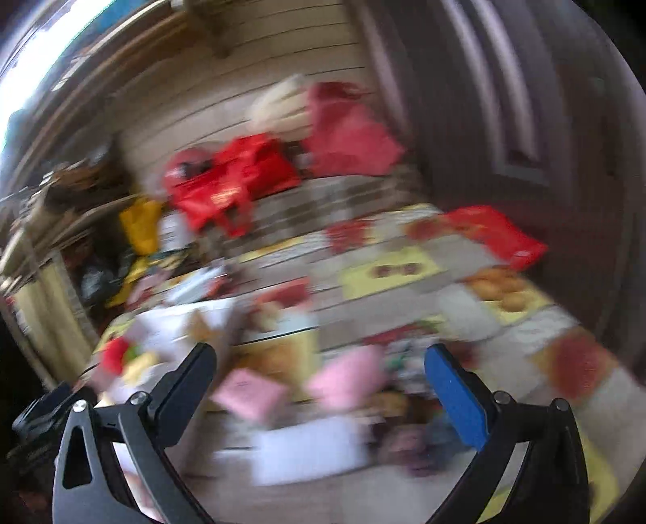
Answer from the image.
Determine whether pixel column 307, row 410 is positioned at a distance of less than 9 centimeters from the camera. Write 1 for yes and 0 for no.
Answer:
0
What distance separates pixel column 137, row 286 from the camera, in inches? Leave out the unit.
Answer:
33.6
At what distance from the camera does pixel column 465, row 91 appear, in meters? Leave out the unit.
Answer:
0.523
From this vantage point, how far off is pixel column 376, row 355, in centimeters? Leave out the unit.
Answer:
20.9
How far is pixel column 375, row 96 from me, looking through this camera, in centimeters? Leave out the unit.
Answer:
77.9
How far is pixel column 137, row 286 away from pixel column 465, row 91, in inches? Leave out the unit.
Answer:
56.1
